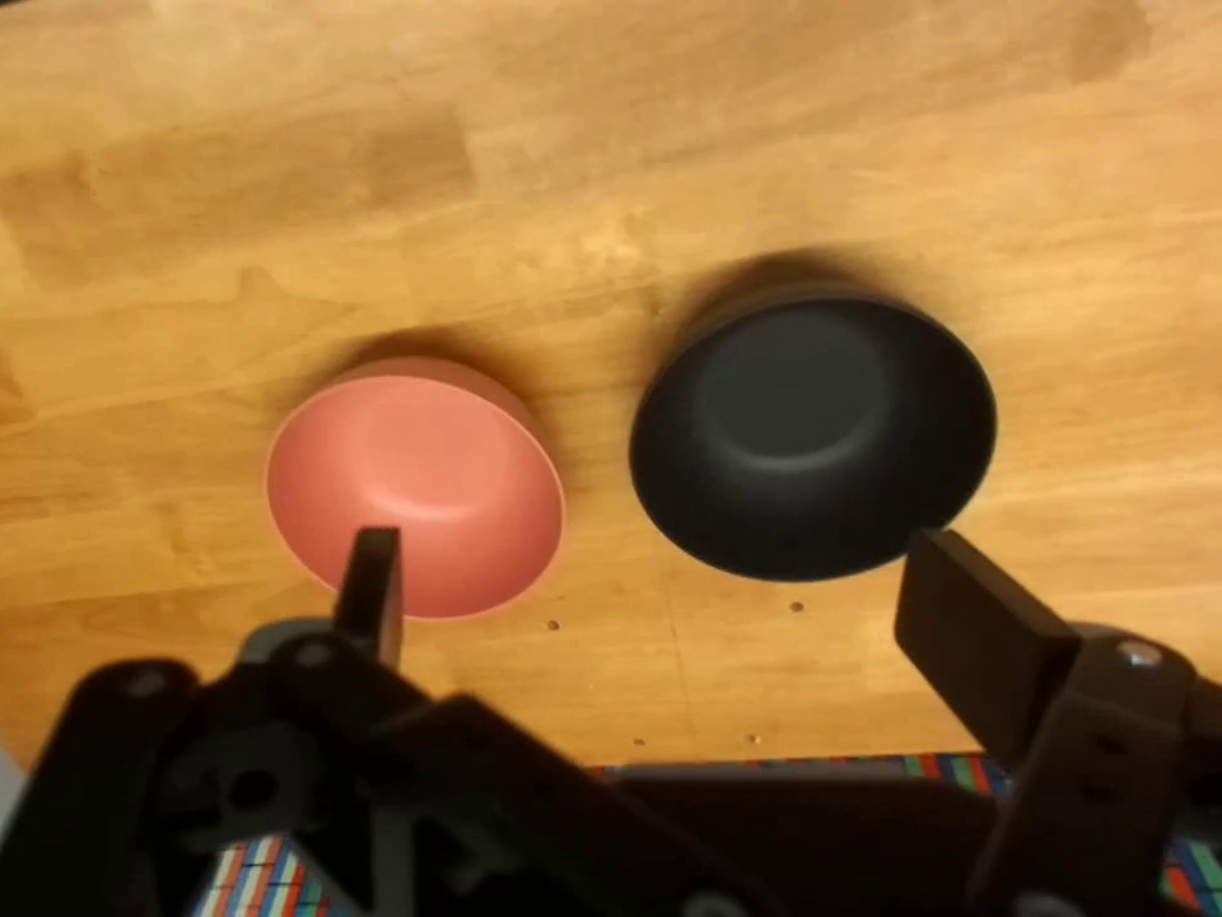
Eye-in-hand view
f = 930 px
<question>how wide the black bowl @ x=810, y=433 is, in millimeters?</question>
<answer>Approx. 174 millimeters</answer>
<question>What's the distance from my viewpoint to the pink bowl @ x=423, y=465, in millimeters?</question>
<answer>Approx. 576 millimeters</answer>
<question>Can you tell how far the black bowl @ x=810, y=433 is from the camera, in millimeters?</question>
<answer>Approx. 523 millimeters</answer>
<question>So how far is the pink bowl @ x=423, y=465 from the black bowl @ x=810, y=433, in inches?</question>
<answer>Approx. 8.9 inches</answer>
